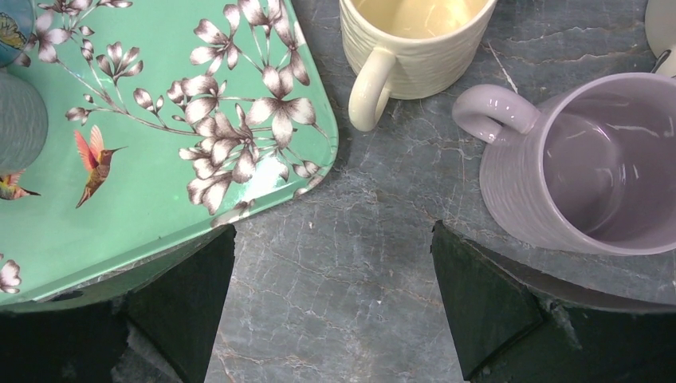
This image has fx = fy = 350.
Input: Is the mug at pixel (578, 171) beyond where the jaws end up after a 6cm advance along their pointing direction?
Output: yes
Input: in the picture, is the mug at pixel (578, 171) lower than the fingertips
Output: no
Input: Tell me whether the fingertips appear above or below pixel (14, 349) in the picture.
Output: above
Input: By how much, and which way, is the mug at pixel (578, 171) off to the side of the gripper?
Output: right by 17.8cm
